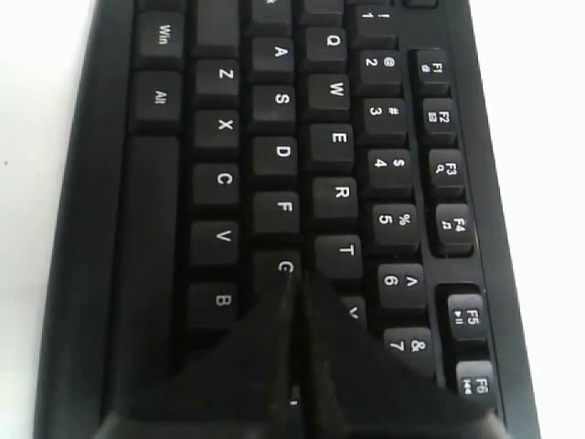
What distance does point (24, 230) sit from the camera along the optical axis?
0.497 ft

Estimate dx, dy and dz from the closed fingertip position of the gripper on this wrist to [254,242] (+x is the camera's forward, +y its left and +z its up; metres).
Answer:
(0.020, 0.013, 0.021)

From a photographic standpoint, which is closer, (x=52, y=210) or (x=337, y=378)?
(x=337, y=378)

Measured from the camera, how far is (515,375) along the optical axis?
0.135m

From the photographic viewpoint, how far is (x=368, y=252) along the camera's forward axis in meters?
0.142

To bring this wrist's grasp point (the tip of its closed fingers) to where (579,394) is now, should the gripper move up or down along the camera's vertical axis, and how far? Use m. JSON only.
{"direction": "down", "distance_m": 0.033}

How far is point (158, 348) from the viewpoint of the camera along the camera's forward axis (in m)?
0.128

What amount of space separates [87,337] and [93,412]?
0.020m

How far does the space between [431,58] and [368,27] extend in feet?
0.082

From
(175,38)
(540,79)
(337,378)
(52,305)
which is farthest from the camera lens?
(540,79)

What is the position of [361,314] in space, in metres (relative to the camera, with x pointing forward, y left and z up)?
(0.134, -0.021, -0.034)

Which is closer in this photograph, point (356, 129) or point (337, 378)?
point (337, 378)

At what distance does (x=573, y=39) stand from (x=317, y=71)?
0.393ft

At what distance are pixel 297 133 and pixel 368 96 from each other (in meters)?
0.029

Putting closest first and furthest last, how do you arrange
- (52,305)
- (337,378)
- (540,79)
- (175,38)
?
(337,378) → (52,305) → (175,38) → (540,79)

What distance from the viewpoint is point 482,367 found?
132mm

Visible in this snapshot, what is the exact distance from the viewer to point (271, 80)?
155 mm

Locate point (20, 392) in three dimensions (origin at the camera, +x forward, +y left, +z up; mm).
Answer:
(138, 82, -58)

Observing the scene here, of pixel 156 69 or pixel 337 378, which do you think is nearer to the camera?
pixel 337 378

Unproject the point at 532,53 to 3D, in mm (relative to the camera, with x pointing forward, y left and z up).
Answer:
(190, -100, 61)

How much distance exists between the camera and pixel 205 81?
0.499 feet

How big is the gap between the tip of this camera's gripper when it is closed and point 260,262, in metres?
0.025

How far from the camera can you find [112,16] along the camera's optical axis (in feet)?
0.528

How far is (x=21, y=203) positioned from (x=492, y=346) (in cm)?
15.9

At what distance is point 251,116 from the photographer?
5.90 inches

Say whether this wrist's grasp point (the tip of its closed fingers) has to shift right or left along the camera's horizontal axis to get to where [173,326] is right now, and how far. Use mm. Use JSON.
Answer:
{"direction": "left", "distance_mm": 36}

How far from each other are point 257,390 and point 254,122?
103 millimetres
